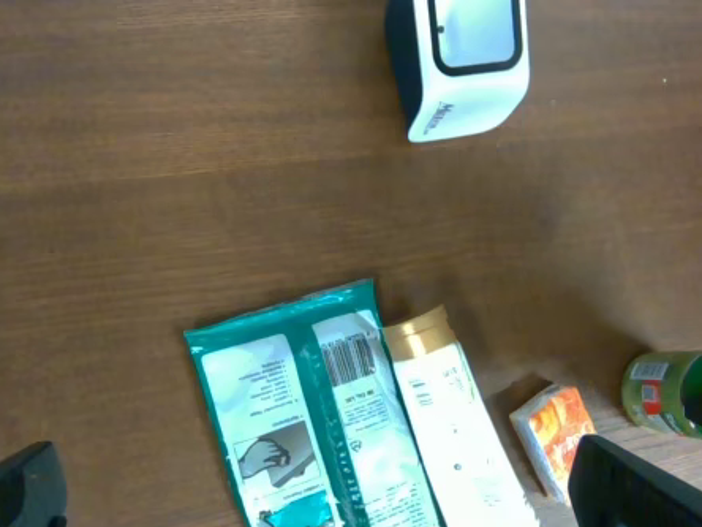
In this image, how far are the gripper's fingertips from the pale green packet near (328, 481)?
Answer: Around 10.8 inches to the pale green packet.
